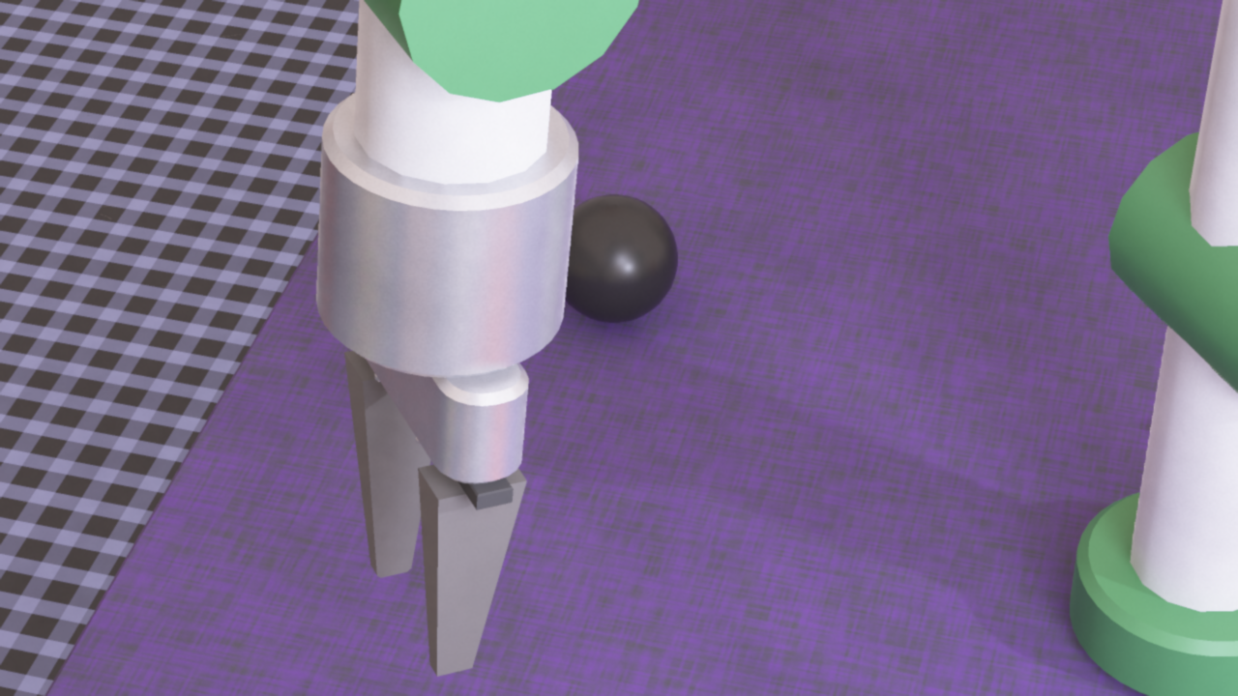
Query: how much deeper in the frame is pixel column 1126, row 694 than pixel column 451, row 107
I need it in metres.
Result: 0.320 m
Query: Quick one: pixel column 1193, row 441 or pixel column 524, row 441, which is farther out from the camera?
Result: pixel column 524, row 441
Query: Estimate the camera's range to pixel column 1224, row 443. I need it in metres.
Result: 1.063 m
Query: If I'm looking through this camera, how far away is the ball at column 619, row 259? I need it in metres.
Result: 1.266 m
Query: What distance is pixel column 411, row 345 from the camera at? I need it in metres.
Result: 0.846 m
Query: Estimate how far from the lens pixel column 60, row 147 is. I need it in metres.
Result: 2.706 m
